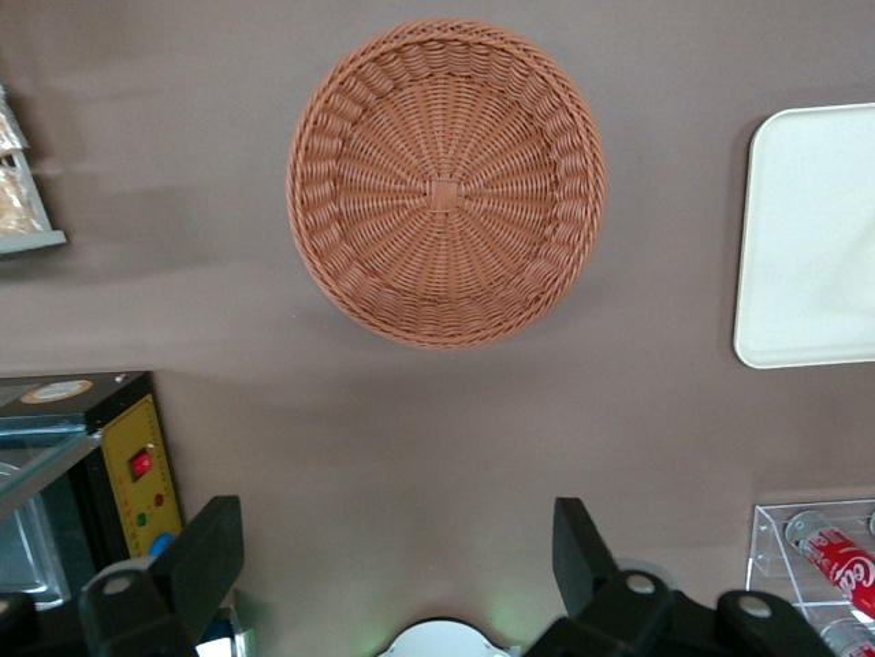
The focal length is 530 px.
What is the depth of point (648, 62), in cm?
50.5
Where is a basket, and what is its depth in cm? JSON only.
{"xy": [445, 185], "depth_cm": 52.6}
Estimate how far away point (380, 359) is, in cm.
58.7
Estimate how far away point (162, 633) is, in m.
0.09
